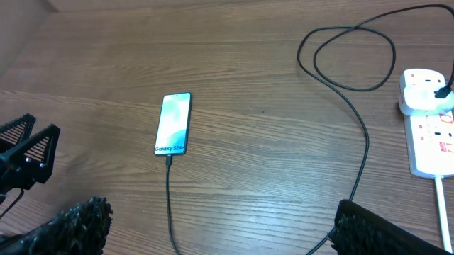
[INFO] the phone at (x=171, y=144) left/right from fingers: left 122 mm
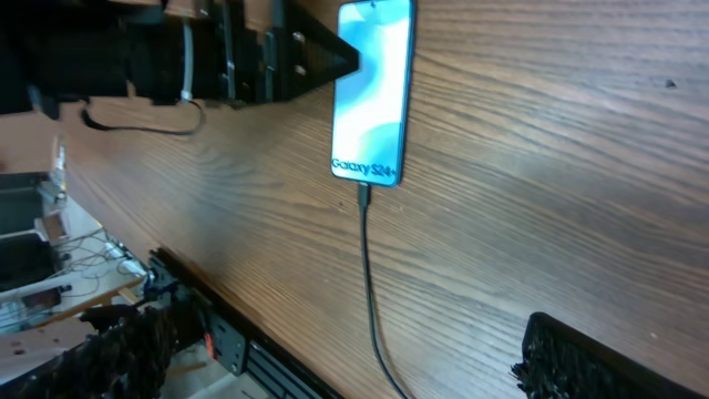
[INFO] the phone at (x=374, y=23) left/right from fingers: right 18 mm
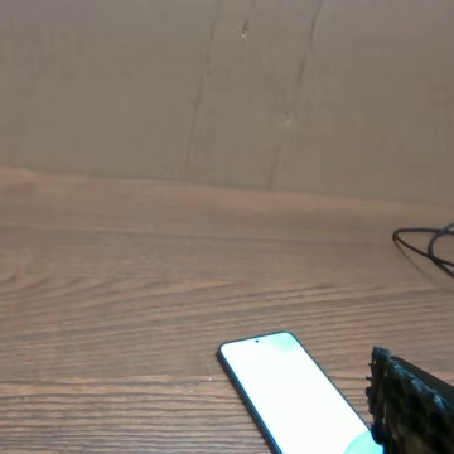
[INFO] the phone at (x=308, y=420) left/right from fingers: right 92 mm
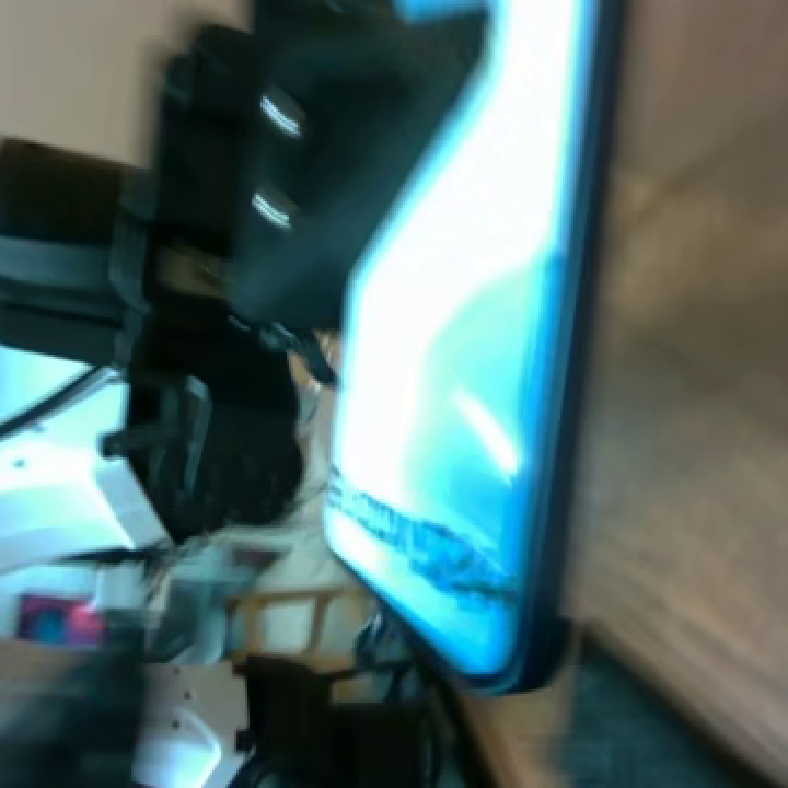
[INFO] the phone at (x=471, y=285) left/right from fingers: right 14 mm
